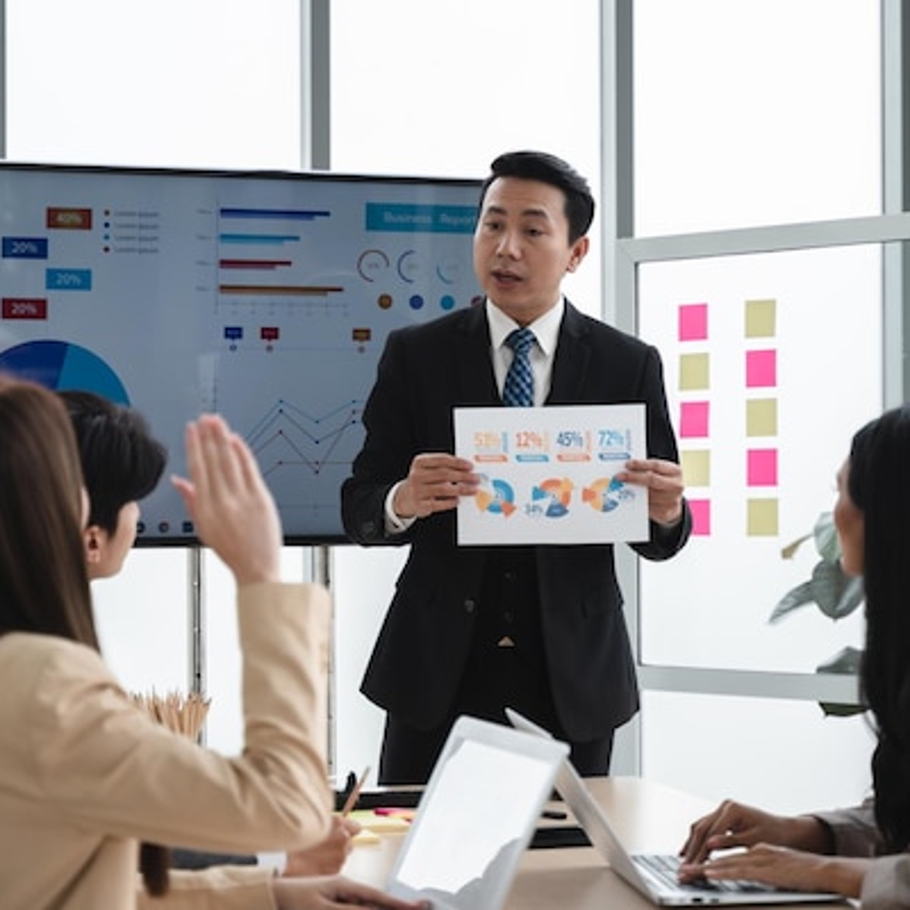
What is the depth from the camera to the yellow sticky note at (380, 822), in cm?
252.3
